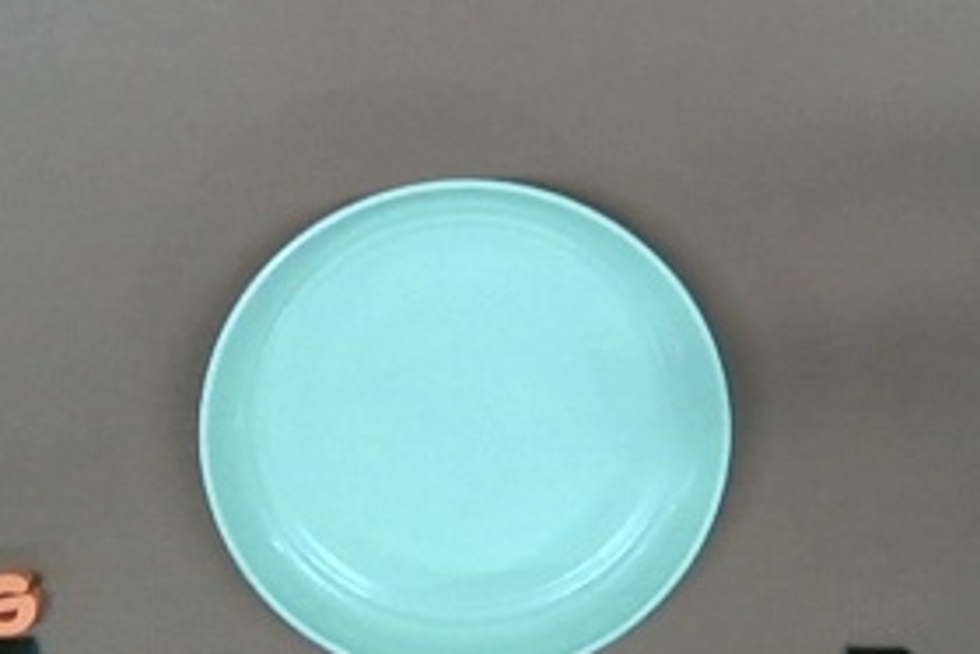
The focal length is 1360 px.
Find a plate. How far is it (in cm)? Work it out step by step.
Location: (460, 396)
Edges: (283, 615), (649, 249)
Size in the image = sqrt((649 - 283)**2 + (615 - 249)**2) = 518 px
Physical size ~ 20.0 cm
Depth = focal length * physical size / size in the image = 1360 * 20.0 / 518 = 52.5 cm
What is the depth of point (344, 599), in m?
0.53
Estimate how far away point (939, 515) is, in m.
0.55
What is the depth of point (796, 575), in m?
0.55
